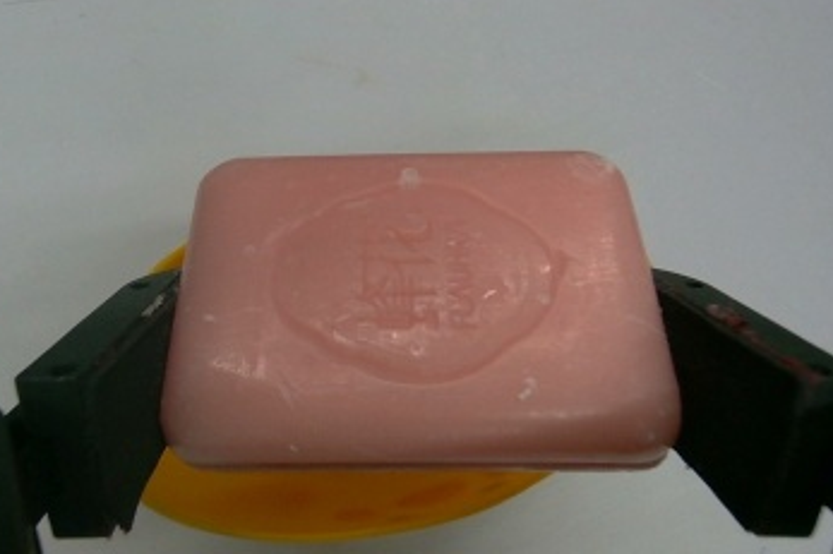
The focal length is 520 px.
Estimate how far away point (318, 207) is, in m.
0.079
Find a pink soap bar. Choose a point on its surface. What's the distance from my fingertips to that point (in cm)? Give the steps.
Where the fingertips would meet: at (402, 301), depth ≈ 11.4 cm
Pink soap bar: at (418, 320), depth ≈ 7.1 cm
Ahead = object depth - fingertip depth = 7.1 - 11.4 = -4.3 cm
Right of the fingertips ≈ -0.1 cm
Down from the fingertips ≈ 0.0 cm
Total distance = √(ahead² + right² + down²) = √((-4.3)² + (-0.1)² + 0.0²) = 4.3 cm
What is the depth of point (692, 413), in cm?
7.6
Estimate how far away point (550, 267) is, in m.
0.076
